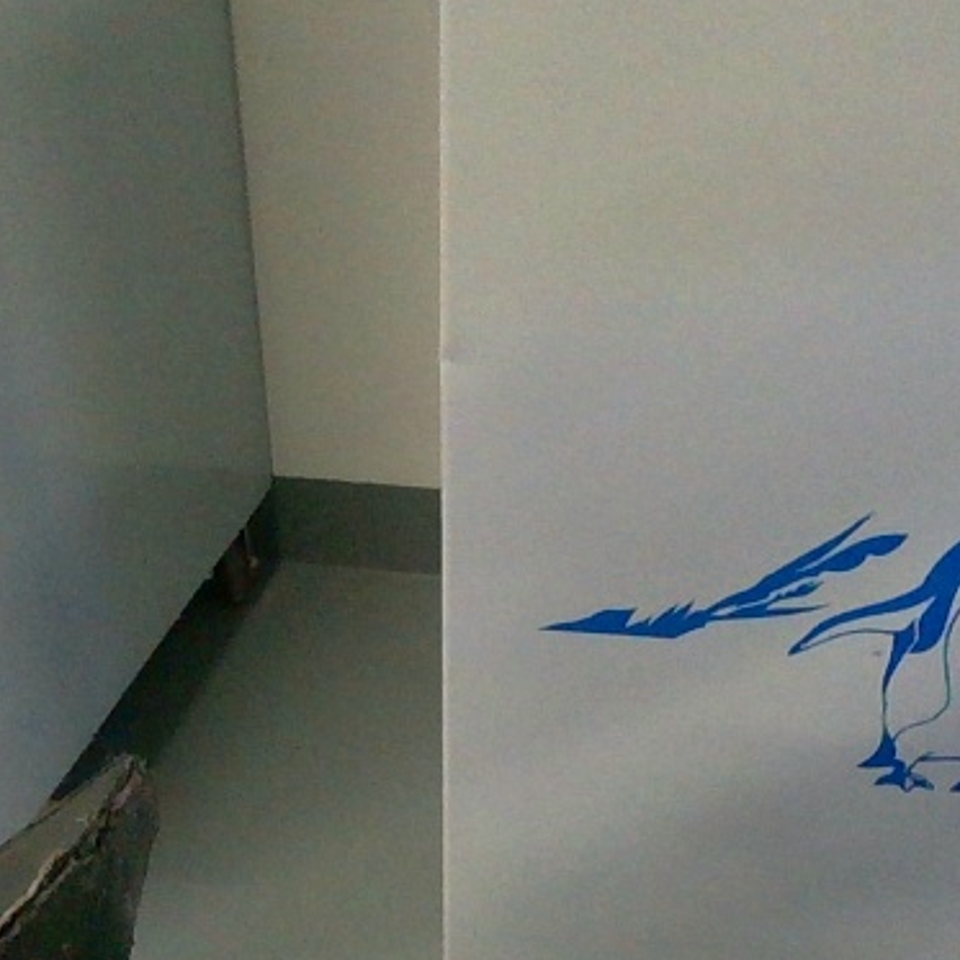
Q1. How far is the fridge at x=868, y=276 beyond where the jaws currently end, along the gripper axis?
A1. 8.6 in

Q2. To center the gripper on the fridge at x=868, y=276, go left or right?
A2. Right

